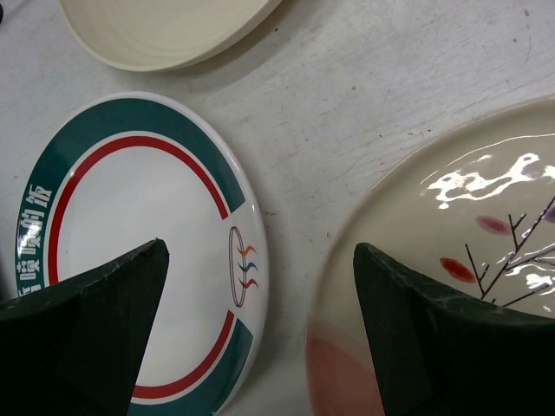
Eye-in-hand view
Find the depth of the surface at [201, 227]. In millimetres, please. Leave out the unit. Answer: 202
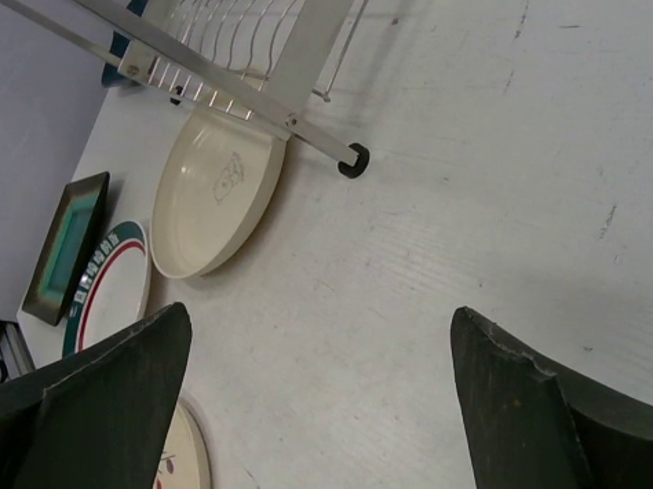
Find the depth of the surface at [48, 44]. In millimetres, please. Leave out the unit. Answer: 922
